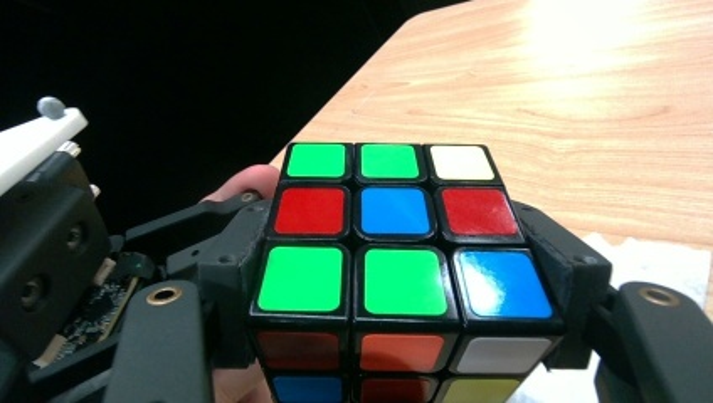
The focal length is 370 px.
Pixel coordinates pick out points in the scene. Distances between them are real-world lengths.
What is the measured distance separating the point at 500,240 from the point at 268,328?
0.170 feet

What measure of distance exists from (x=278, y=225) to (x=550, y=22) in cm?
40.4

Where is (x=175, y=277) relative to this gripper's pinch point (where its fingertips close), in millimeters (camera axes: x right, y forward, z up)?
(-71, 14, -20)

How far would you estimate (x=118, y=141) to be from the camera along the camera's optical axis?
0.809m

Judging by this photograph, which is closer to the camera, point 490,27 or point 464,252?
point 464,252

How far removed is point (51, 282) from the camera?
0.313 ft

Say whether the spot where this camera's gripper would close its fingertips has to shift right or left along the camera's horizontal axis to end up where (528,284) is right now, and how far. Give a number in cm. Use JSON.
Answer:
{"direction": "right", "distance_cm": 2.6}

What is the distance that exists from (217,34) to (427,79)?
715mm

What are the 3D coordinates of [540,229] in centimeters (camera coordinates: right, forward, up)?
(4.2, 8.4, -0.6)

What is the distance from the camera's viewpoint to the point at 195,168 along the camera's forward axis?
926 millimetres

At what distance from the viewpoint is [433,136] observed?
1.098 feet

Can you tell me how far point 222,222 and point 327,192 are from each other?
7.4 cm

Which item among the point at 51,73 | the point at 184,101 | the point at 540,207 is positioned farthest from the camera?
the point at 184,101

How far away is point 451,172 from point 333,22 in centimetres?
117.6

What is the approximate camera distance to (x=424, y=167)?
9.6cm

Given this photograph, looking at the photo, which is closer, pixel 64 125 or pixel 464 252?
pixel 464 252

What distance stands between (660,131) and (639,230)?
78 mm

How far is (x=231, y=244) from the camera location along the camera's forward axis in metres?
0.077

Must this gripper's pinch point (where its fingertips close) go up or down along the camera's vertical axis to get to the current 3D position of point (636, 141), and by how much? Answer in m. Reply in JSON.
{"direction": "up", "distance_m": 0.043}

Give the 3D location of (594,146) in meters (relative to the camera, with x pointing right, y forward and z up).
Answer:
(0.157, 0.238, 0.036)

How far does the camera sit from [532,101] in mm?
300

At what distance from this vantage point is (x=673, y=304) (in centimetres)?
6.2

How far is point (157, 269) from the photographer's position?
13.0 cm

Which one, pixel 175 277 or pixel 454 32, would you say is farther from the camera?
pixel 454 32

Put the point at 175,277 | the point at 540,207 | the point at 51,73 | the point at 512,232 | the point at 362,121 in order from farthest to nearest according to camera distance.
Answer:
1. the point at 51,73
2. the point at 362,121
3. the point at 540,207
4. the point at 175,277
5. the point at 512,232

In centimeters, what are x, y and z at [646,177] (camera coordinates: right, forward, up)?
(16.5, 20.6, 1.4)

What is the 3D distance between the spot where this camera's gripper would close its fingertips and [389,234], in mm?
32
